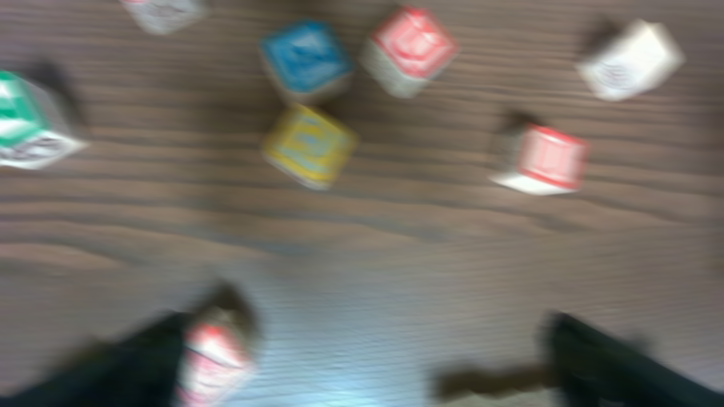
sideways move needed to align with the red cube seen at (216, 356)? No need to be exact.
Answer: 68 millimeters to the left.
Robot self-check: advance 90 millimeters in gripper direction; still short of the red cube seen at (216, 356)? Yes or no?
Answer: No.
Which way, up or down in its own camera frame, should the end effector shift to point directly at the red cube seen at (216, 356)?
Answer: Down.
